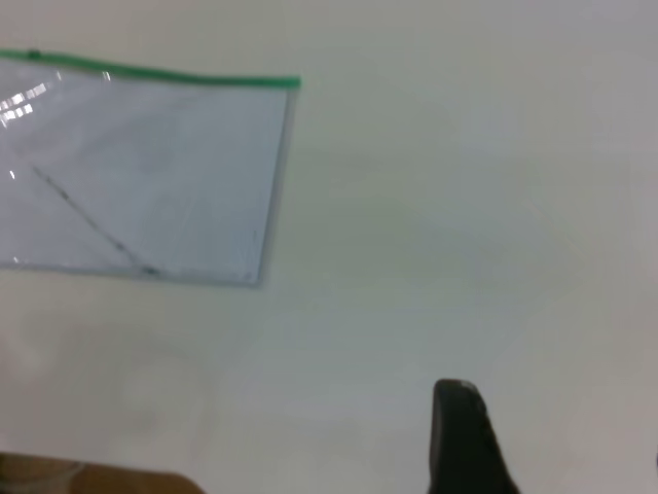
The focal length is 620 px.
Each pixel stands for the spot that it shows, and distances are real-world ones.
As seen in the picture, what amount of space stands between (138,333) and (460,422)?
47.4cm

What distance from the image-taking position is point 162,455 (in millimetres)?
496

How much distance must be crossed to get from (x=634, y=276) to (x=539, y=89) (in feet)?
0.693

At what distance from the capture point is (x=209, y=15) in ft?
2.302

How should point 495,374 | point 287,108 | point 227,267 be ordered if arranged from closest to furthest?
point 495,374 → point 227,267 → point 287,108

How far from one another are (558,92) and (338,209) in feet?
0.830

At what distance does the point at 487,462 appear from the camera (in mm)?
98

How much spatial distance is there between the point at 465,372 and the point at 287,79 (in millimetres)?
347

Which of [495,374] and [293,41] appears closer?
[495,374]

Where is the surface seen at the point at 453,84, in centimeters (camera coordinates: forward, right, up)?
(63.8, 13.2, 17.0)

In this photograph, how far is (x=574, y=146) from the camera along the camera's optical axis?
23.48 inches

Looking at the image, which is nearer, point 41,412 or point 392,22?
point 41,412

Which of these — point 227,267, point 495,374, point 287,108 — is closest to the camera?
point 495,374

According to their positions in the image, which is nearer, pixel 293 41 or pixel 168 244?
pixel 168 244

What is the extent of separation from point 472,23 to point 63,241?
473mm

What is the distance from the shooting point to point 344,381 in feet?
1.679

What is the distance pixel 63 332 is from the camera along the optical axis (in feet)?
1.793

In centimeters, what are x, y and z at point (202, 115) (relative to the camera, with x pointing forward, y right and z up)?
(64.0, -12.4, 13.9)

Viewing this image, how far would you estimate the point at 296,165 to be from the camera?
0.607 metres

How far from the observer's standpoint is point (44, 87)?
66.9 cm

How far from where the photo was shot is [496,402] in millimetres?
497

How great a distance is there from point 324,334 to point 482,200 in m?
0.193

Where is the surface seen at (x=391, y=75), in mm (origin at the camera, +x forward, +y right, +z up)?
(648, 70, 182)
